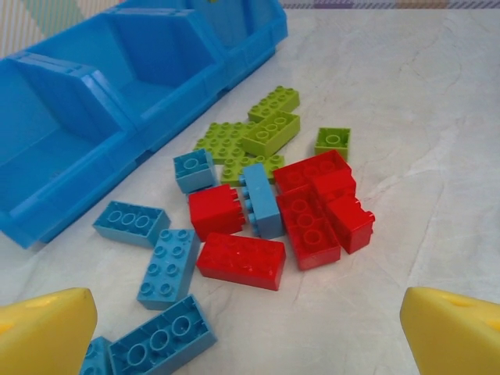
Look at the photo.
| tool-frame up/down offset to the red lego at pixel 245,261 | down: 7.6 cm |
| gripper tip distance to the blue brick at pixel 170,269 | 16.2 cm |
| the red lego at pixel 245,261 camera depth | 22.8 cm |
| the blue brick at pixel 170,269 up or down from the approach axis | down |
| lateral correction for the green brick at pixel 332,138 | right |
